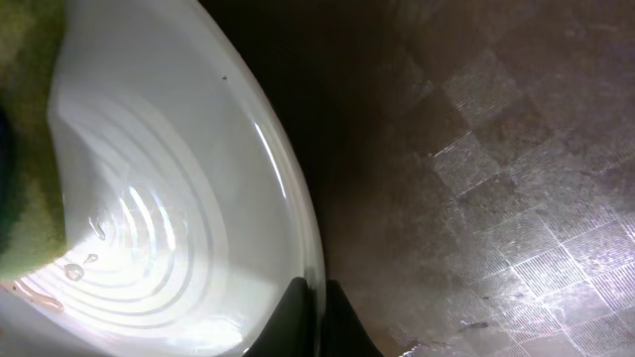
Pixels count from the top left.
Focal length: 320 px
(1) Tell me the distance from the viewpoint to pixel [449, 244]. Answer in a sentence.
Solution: Seen from the camera, pixel [449, 244] lies at a depth of 89 millimetres.
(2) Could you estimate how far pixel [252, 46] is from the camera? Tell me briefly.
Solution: By my estimate, pixel [252, 46] is 80 millimetres from the camera.
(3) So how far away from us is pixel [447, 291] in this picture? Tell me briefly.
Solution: Pixel [447, 291] appears at a camera distance of 95 millimetres.
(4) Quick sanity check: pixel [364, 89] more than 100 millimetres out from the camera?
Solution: No
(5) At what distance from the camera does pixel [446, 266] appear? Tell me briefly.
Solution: The distance from the camera to pixel [446, 266] is 92 millimetres.
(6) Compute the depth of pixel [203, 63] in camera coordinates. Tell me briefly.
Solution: From the lens, pixel [203, 63] is about 83 millimetres away.
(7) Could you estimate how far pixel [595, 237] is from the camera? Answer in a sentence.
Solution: The distance from the camera to pixel [595, 237] comes out to 79 millimetres.
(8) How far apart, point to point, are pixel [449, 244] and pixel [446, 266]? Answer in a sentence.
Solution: In the real scene, pixel [449, 244] and pixel [446, 266] are separated by 7 millimetres, point to point.
